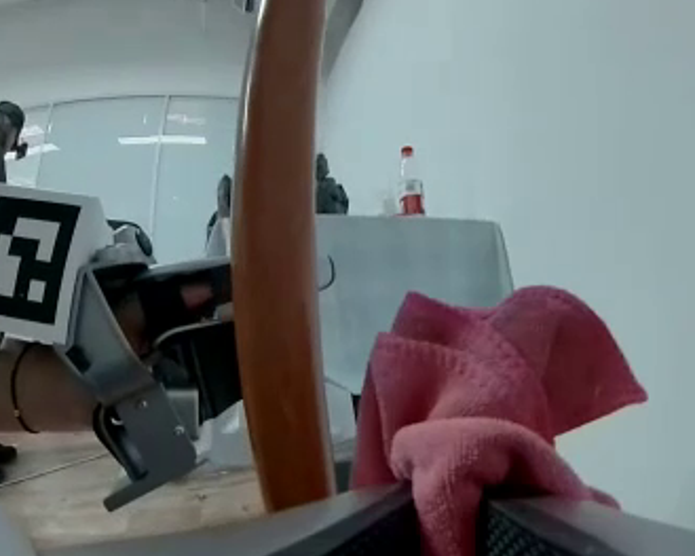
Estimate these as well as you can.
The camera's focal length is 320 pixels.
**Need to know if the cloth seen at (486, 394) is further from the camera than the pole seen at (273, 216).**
no

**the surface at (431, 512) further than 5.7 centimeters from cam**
yes

